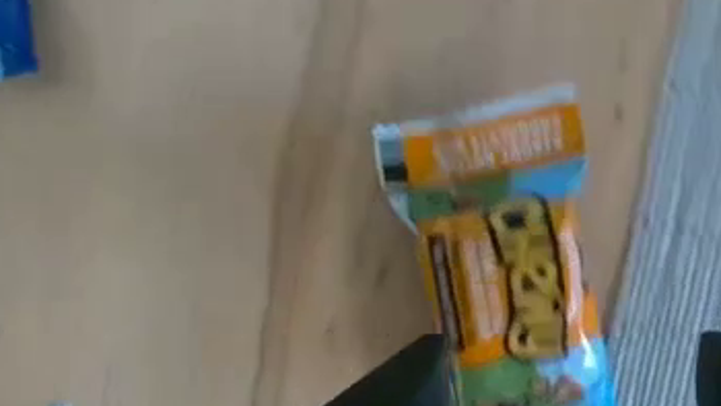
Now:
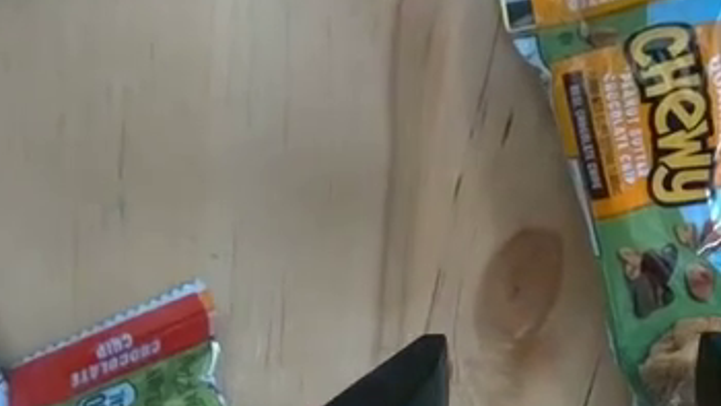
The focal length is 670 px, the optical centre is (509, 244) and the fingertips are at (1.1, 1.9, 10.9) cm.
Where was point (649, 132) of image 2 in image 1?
[506, 292]
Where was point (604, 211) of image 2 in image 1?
[462, 361]
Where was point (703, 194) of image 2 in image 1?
[556, 351]
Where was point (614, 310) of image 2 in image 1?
out of view
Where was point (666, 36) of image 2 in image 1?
[522, 207]
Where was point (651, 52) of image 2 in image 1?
[509, 221]
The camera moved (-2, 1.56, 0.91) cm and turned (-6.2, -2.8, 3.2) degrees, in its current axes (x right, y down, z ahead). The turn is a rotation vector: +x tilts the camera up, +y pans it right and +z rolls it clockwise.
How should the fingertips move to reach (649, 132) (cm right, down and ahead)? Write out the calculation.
Match in image 1: (506, 292)
Lens distortion: small
Without the rotation = (506, 292) rotated by (6.2, 2.8, -3.2) degrees = (539, 219)
Parallax in x = 539 - 649 = -110 px
Pixels from centre = 539 - 509 = 30 px
Depth = (focal length × move right - pixels from centre × move ahead) / parallax = (670 × (-2) - 30 × 0.91) / (-110) = (-1340 - 27.3) / (-110) = -1367.3 / (-110) = 12.4 cm
Right of the camera = (x - centre x) × depth / focal length = (649 - 509) × 12.4 / 670 = 2.6 cm
Down from the camera = (y - centre y) × depth / focal length = (132 - 244) × 12.4 / 670 = -2.1 cm
Offset = (right, down, depth) - fingertips = (2.6, -2.1, 12.4) - (1.1, 1.9, 10.9) = (1.5, -4.0, 1.5) cm
If I closed now, would that point be between the fingertips? no
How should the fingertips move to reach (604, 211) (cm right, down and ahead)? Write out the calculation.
Match in image 1: (462, 361)
Lens distortion: small
Without the rotation = (462, 361) rotated by (6.2, 2.8, -3.2) degrees = (500, 289)
Parallax in x = 500 - 604 = -104 px
Pixels from centre = 500 - 509 = -9 px
Depth = (focal length × move right - pixels from centre × move ahead) / parallax = (670 × (-2) - (-9) × 0.91) / (-104) = (-1340 - (-8.19)) / (-104) = -1331.81 / (-104) = 12.8 cm
Right of the camera = (x - centre x) × depth / focal length = (604 - 509) × 12.8 / 670 = 1.8 cm
Down from the camera = (y - centre y) × depth / focal length = (211 - 244) × 12.8 / 670 = -0.6 cm
Offset = (right, down, depth) - fingertips = (1.8, -0.6, 12.8) - (1.1, 1.9, 10.9) = (0.7, -2.5, 1.9) cm
If I closed now, would that point be between the fingertips? no
